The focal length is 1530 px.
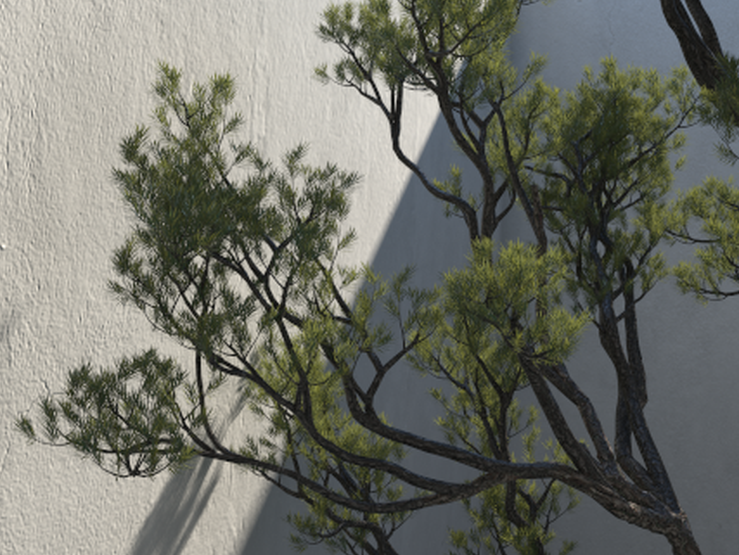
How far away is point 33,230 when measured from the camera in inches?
109

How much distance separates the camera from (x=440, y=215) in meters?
5.41

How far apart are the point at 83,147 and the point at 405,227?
7.14 ft

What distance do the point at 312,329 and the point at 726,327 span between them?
384 centimetres

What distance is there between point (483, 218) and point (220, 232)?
628 millimetres

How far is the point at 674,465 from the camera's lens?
6086 mm

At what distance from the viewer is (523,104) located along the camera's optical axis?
3325 millimetres

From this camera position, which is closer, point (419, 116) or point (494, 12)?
point (494, 12)

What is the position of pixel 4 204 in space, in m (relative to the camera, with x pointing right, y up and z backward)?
(-0.62, 0.12, -2.67)

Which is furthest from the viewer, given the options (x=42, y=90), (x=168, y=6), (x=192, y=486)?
(x=192, y=486)

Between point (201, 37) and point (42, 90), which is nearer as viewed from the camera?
point (42, 90)

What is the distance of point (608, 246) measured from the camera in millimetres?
3721

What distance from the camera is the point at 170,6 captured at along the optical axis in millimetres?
3258

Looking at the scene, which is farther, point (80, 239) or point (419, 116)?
point (419, 116)

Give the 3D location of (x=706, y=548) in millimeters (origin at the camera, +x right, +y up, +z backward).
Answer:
(1346, -1085, -6030)

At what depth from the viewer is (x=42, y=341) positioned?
9.22 feet

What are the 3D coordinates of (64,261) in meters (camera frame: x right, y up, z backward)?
(-0.56, 0.03, -2.88)

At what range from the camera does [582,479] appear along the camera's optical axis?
2.95 meters

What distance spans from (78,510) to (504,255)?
951mm

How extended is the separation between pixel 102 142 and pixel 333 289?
555mm

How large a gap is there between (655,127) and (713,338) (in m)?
2.48

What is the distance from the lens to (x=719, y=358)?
6055 millimetres

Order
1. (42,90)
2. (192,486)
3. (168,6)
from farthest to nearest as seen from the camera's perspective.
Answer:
1. (192,486)
2. (168,6)
3. (42,90)
